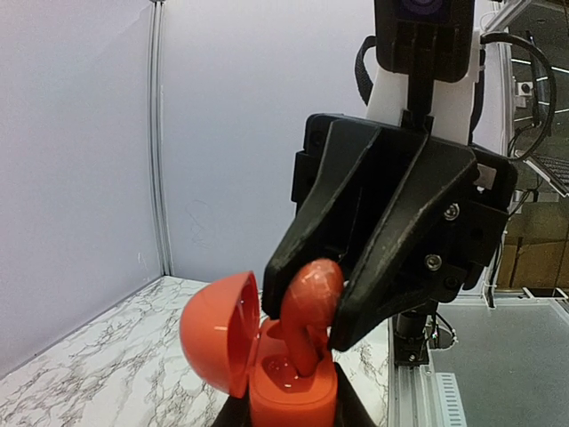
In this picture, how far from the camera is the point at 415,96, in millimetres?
The depth is 110 millimetres.
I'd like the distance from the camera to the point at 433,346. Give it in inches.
That's 21.2 inches.
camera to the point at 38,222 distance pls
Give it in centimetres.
It's roughly 51.6 centimetres from the lens.
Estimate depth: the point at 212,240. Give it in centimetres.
The camera is 91.8 centimetres from the point at 212,240.
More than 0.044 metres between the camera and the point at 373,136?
yes
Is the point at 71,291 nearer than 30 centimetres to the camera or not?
no
